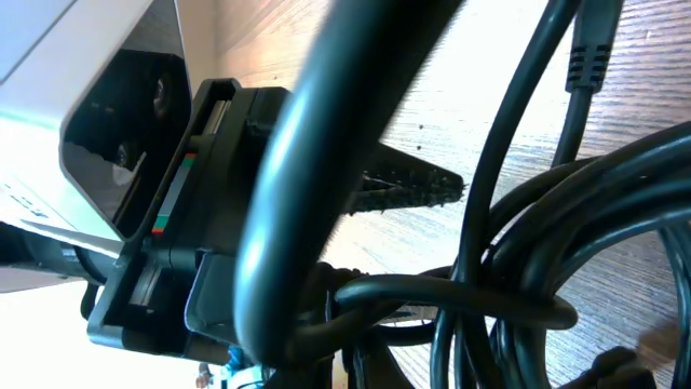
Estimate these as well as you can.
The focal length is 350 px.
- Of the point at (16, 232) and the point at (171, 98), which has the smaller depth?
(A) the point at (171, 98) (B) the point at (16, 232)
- A
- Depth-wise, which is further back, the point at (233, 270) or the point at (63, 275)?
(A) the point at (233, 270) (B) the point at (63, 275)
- B
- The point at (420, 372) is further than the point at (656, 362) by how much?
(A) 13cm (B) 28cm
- A
